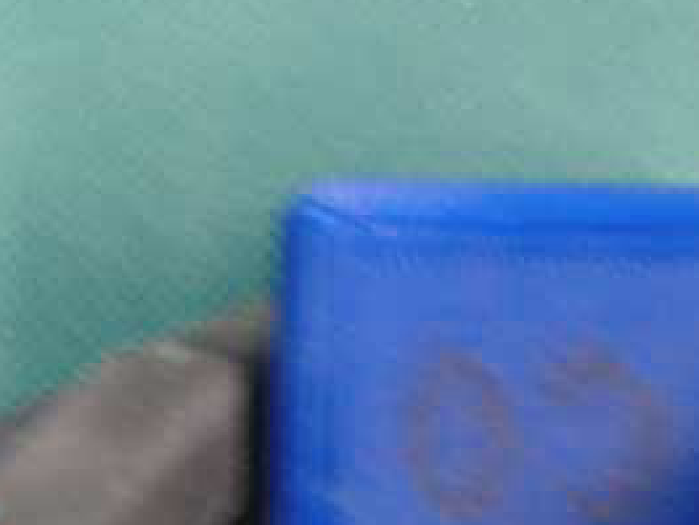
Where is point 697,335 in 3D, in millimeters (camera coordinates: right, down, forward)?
(26, 6, 126)

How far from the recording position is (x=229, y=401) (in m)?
0.133

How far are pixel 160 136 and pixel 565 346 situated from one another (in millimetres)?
57

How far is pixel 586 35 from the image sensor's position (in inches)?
6.52

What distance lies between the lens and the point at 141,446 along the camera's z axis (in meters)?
0.116

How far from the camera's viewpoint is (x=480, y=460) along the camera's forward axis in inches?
5.03

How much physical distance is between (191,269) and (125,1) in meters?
0.027

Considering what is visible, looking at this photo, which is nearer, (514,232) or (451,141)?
(514,232)

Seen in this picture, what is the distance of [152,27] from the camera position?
16.8cm

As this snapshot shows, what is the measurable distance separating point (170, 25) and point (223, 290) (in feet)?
0.087

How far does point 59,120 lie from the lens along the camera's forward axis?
0.169 meters

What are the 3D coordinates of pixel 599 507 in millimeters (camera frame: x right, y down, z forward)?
(19, 19, 127)

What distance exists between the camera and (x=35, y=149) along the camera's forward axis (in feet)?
0.553

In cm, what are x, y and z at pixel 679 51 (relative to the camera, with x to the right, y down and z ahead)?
(3.3, -2.1, 16.5)

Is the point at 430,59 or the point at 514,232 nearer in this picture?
the point at 514,232

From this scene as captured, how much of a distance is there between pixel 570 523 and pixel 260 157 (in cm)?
5.7

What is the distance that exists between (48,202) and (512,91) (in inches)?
1.84

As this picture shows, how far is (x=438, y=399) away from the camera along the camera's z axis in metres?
0.128

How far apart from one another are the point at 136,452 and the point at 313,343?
0.063 ft

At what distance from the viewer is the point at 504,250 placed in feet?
0.420
